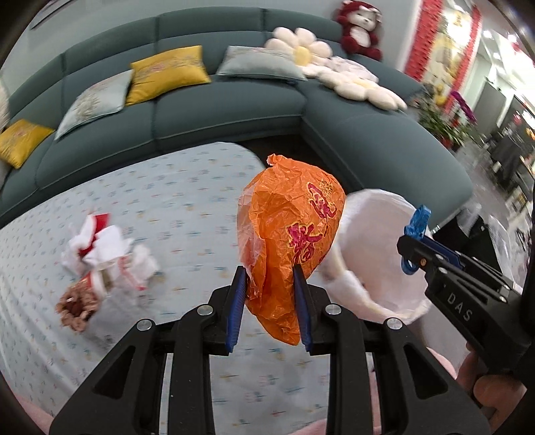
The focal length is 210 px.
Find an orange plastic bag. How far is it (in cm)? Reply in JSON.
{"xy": [290, 207], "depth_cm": 12.2}
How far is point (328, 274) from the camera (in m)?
0.293
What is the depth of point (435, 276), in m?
0.086
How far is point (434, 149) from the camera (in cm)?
69.2
